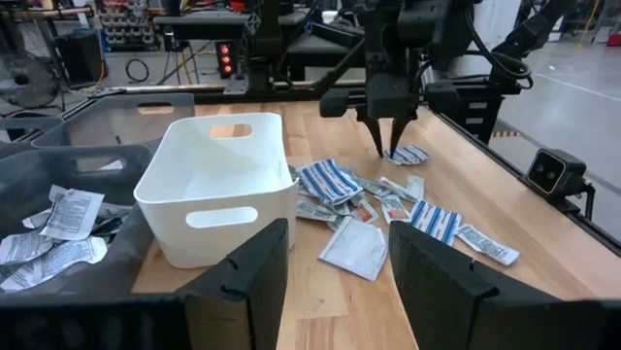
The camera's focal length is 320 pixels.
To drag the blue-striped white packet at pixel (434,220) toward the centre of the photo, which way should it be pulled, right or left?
left

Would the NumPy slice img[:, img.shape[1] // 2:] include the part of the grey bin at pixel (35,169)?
no

